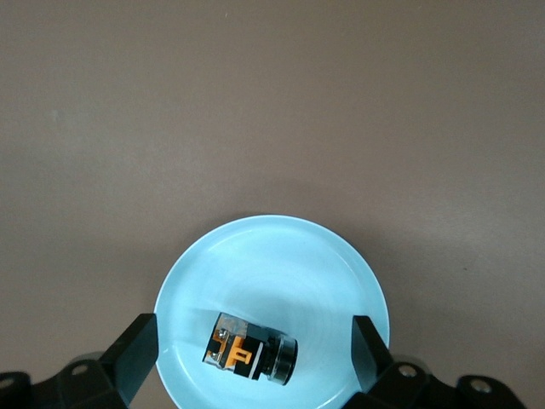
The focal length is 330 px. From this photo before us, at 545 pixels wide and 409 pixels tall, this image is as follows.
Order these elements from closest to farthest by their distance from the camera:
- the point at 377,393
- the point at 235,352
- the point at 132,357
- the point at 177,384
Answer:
1. the point at 377,393
2. the point at 132,357
3. the point at 235,352
4. the point at 177,384

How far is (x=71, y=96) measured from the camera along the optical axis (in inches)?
10.82

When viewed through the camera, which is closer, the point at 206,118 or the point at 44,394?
the point at 44,394

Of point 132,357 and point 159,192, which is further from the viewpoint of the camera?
point 159,192

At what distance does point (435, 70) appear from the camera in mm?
282

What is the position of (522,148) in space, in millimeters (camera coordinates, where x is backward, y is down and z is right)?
(-284, -52, 214)

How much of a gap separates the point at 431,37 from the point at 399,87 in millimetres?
52

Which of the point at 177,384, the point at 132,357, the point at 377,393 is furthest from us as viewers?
the point at 177,384

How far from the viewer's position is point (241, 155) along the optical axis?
278 millimetres

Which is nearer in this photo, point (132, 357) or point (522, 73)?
point (132, 357)

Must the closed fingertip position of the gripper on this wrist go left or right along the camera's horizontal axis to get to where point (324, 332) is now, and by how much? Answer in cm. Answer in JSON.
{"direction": "right", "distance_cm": 5.1}

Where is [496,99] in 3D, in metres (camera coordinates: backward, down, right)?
(-0.283, -0.094, 0.191)

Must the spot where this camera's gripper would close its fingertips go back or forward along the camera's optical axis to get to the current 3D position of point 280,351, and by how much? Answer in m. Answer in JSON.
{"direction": "forward", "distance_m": 0.085}

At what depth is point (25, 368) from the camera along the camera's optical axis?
0.900 feet

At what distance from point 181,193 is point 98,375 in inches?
7.33

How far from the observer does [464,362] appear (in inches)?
11.12

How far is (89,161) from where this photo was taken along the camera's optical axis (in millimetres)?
275

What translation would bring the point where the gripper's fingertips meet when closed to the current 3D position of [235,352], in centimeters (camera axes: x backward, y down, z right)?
(-7.7, 4.3, -1.9)

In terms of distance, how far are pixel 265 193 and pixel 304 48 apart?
0.13 m

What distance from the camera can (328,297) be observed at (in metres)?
0.27

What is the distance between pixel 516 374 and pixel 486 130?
21.2 centimetres

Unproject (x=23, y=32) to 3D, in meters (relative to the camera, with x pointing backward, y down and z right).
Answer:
(-0.274, -0.146, -0.210)

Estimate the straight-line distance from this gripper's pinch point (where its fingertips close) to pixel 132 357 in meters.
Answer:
0.06

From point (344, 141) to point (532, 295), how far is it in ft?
0.69

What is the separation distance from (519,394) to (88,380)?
34.1 centimetres

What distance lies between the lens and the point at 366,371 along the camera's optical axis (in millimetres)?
126

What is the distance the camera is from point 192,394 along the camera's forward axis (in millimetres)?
267
